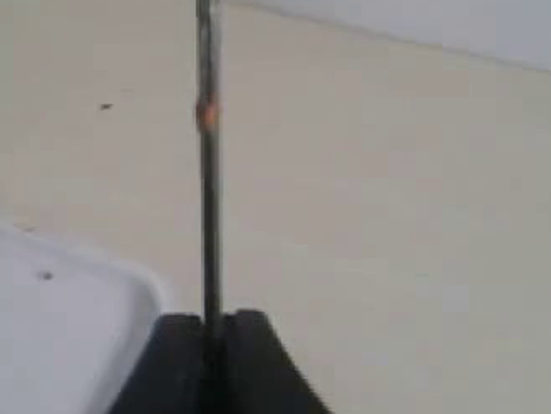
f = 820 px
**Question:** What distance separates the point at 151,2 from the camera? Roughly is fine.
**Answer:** ~52 cm

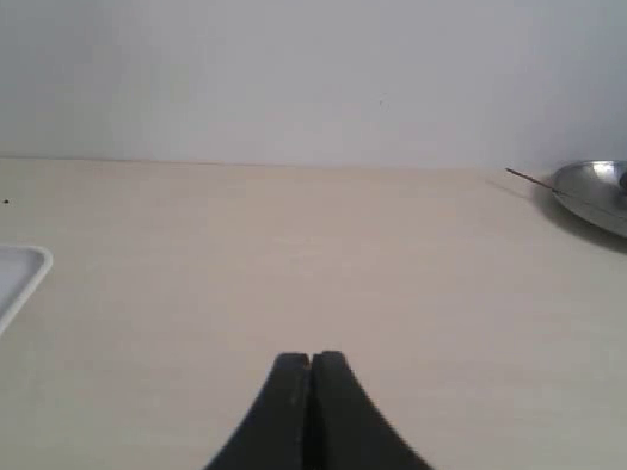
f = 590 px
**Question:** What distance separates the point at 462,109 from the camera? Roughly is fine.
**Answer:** ~64 cm

